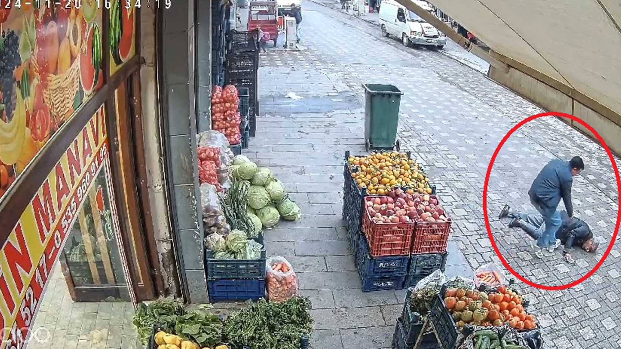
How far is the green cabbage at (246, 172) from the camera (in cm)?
798.0
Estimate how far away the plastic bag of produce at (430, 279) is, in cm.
543.0
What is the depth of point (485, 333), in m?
4.152
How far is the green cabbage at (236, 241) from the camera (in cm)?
572.7
